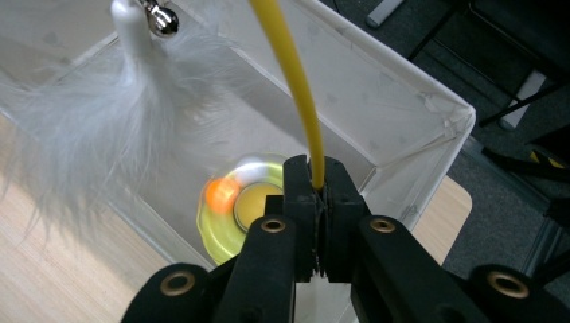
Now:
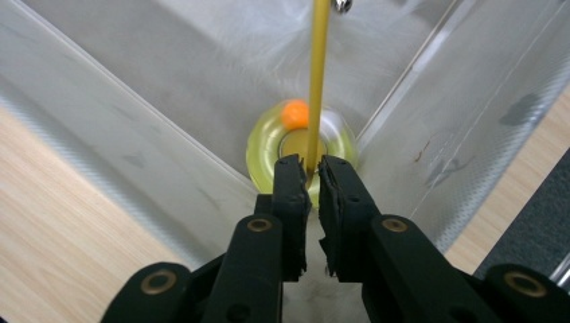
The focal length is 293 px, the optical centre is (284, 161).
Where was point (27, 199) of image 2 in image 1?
[40, 296]
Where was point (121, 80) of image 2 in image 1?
[146, 202]
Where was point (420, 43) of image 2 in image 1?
hidden
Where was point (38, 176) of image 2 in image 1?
[56, 275]
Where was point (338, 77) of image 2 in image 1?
hidden
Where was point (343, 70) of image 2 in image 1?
hidden
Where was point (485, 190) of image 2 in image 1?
moved
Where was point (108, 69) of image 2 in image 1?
[136, 194]
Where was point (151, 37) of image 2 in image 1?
[173, 174]
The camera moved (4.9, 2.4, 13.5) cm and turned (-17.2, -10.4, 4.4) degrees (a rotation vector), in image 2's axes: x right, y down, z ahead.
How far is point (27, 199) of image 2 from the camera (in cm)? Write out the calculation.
In image 1: (40, 296)
Lens distortion: small
Without the rotation = (40, 296) rotated by (17.2, 10.4, -4.4) degrees = (140, 204)
Shift in x = 140 - 27 = 113 px
Pixels from centre = 140 - 284 = -144 px
Depth = (focal length * move right - pixels from centre * move ahead) / shift = (293 * 4.9 - (-144) * 13.5) / 113 = (1435.7 - (-1944)) / 113 = 3379.7 / 113 = 29.9 cm
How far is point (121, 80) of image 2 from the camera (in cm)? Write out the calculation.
In image 1: (146, 202)
Lens distortion: small
Without the rotation = (146, 202) rotated by (17.2, 10.4, -4.4) degrees = (207, 121)
Shift in x = 207 - 121 = 86 px
Pixels from centre = 207 - 284 = -77 px
Depth = (focal length * move right - pixels from centre * move ahead) / shift = (293 * 4.9 - (-77) * 13.5) / 86 = (1435.7 - (-1039.5)) / 86 = 2475.2 / 86 = 28.8 cm
